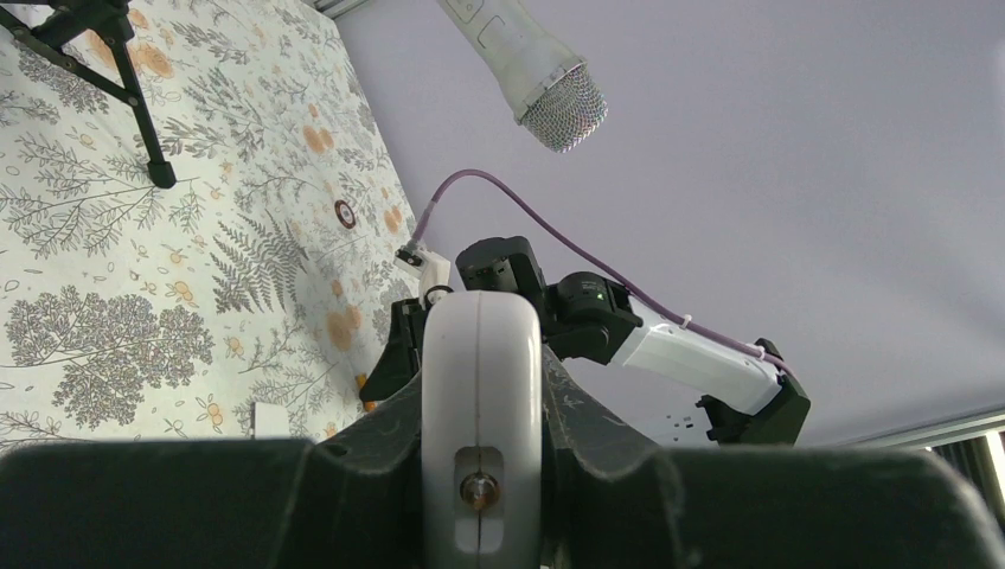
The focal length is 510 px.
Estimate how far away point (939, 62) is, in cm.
72.9
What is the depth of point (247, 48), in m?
0.586
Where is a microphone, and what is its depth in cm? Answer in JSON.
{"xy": [552, 95], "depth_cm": 26.5}
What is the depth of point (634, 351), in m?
0.490
